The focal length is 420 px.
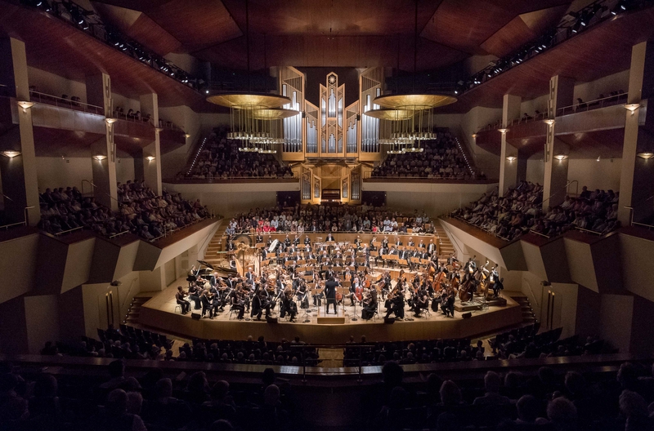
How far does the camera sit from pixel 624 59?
9.53 m

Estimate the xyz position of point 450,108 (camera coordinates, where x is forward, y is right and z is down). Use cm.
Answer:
(1953, 569, -497)

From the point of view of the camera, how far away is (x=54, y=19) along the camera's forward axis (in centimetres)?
791

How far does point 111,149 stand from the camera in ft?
37.5

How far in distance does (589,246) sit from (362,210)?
11.0 metres

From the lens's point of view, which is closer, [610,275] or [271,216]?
[610,275]

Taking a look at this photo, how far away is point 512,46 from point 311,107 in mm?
8319

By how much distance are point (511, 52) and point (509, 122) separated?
7.41 feet

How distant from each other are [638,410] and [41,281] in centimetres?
883

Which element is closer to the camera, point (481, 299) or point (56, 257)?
point (56, 257)

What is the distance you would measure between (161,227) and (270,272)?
347cm

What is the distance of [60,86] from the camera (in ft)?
37.6

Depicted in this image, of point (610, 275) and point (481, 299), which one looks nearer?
point (610, 275)

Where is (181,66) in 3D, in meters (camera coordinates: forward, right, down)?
(17.36, -5.97, -6.13)

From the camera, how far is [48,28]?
8148 mm

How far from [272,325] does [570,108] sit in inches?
375

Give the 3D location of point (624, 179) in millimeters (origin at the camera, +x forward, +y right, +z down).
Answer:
(8203, 5773, -691)

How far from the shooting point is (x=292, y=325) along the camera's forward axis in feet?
32.7

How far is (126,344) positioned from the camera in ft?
25.6

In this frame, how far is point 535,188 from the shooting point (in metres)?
13.3

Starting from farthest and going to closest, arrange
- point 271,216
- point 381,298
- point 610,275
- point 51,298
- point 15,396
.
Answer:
point 271,216, point 381,298, point 51,298, point 610,275, point 15,396

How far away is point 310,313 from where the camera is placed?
35.1ft

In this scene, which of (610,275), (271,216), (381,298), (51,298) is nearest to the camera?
(610,275)
